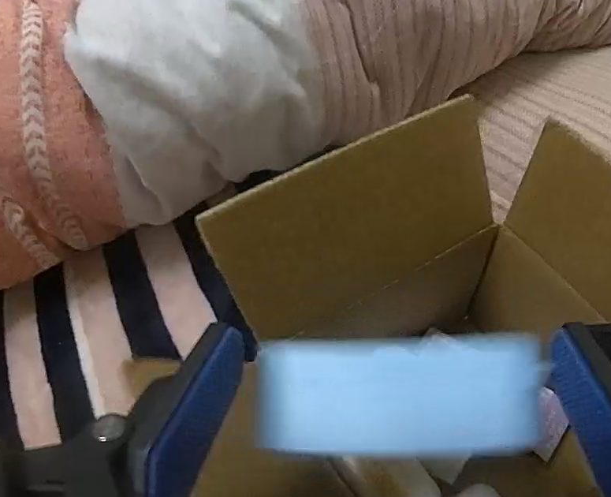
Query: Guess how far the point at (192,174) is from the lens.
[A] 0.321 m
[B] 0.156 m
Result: A
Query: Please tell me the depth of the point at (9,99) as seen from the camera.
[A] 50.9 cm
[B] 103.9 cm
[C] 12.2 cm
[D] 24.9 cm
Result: D
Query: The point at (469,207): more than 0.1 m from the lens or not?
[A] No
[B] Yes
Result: B
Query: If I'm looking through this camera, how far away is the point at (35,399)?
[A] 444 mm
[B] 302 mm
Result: B
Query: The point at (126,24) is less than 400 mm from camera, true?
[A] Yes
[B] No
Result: A
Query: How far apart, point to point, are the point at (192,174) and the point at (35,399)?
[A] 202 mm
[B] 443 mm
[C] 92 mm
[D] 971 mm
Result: A
